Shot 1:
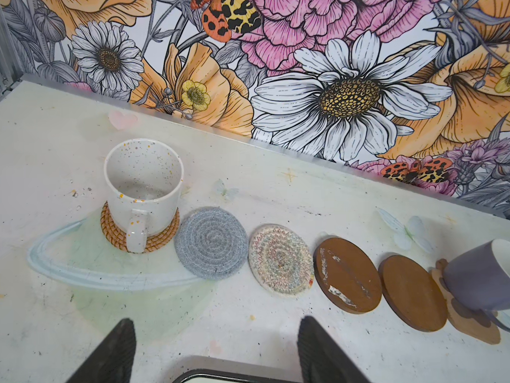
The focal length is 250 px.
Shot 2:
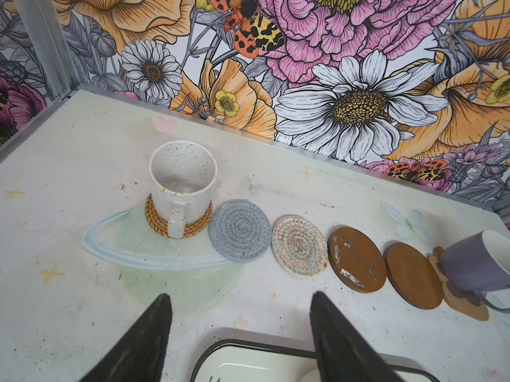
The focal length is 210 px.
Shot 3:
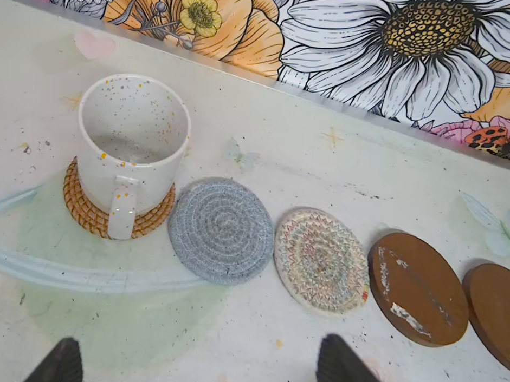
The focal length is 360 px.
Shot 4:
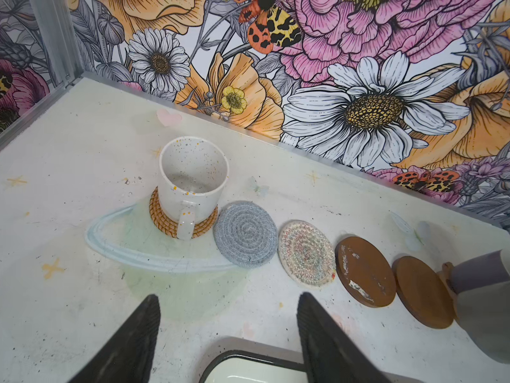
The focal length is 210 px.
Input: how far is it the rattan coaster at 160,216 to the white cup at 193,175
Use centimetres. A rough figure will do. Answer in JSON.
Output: {"value_cm": 8}
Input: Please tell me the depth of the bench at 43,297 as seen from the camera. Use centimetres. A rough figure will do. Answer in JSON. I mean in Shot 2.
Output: {"value_cm": 24}
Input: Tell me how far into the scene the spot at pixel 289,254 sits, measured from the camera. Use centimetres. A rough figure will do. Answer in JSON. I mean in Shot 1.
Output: {"value_cm": 40}
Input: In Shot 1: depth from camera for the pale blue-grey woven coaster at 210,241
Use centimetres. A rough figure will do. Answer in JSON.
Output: {"value_cm": 36}
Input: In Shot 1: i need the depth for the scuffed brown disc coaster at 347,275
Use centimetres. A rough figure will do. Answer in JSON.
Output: {"value_cm": 41}
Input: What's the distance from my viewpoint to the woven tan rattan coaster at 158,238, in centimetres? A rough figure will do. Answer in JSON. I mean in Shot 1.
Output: {"value_cm": 33}
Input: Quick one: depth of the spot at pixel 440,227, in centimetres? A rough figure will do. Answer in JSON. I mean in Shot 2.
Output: {"value_cm": 54}
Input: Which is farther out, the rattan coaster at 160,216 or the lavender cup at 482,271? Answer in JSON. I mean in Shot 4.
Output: {"value": "lavender cup"}
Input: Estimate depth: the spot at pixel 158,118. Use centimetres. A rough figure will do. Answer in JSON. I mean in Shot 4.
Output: {"value_cm": 42}
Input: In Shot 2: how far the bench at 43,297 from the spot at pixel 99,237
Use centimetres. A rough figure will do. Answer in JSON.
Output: {"value_cm": 8}
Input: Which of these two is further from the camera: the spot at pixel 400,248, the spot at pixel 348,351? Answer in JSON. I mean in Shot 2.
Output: {"value": "spot at pixel 400,248"}
